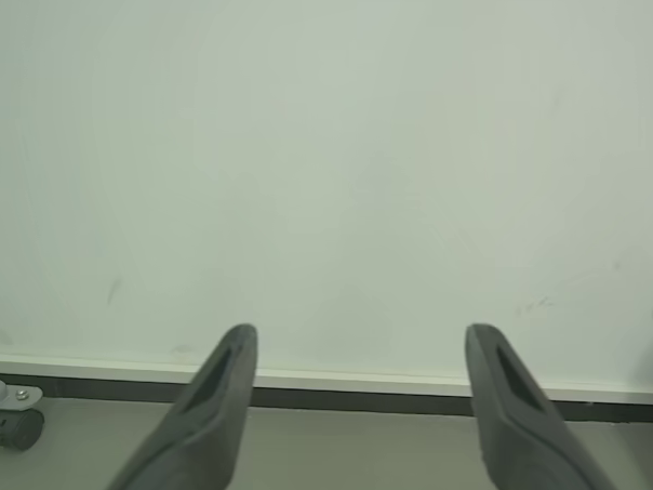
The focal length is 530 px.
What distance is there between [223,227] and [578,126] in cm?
43.7

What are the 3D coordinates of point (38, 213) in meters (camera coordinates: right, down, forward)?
(-0.344, -0.036, 0.655)

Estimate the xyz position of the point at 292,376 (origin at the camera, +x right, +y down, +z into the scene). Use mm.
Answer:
(-47, 190, 741)

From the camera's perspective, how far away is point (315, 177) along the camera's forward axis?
2.092ft

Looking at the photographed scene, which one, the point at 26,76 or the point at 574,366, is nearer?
the point at 26,76

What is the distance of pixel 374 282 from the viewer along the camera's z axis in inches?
27.20

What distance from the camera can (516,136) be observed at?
61.6 cm

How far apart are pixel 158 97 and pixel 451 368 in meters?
0.518

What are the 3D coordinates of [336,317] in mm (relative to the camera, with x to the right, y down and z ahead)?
(16, 99, 713)

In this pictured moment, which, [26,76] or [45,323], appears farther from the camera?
[45,323]

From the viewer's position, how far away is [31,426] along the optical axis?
26.27 inches

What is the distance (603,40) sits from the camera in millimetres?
575

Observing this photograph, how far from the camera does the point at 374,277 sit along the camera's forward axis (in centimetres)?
68.8

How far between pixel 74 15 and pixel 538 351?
2.301 ft

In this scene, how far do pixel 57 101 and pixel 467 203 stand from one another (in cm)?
47.8

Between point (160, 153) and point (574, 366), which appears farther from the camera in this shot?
point (574, 366)

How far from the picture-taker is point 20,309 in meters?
0.708

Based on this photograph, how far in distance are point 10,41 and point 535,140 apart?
0.578 metres

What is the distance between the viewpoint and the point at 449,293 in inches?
27.43

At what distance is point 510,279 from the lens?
2.258ft

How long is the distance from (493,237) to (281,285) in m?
0.280
